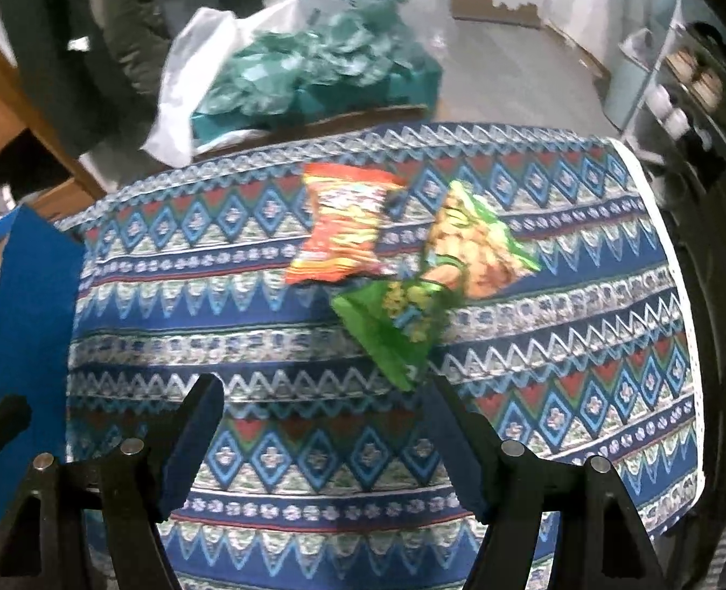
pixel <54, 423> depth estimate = 20.0 cm
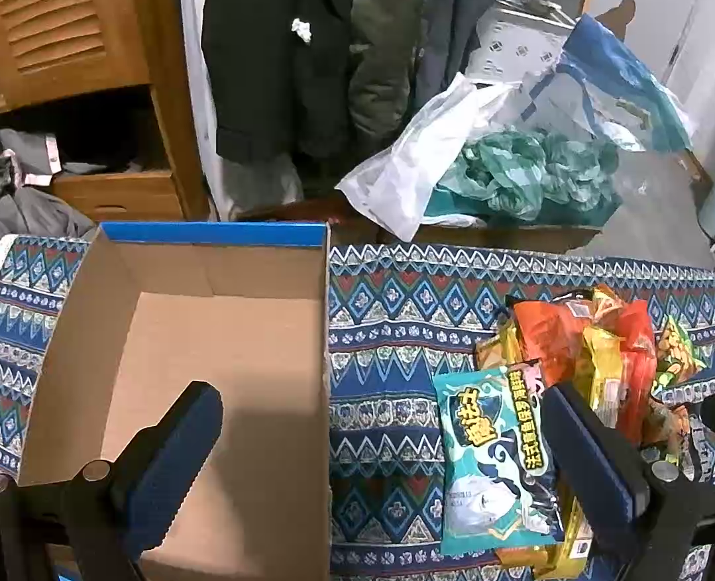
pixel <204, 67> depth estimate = 53.5 cm
